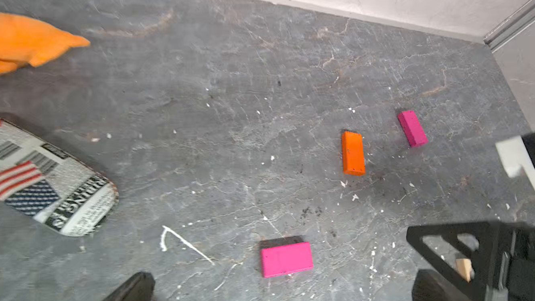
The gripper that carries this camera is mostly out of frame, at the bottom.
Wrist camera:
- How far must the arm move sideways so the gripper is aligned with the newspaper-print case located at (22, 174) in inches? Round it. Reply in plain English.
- Looks like 10 inches left.
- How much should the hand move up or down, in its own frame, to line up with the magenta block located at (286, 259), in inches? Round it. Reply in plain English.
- Go 7 inches down.
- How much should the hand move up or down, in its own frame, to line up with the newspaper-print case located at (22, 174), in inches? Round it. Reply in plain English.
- Move 2 inches down.
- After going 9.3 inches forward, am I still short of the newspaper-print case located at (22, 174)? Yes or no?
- no
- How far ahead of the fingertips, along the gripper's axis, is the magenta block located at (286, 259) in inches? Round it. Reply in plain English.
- About 6 inches.
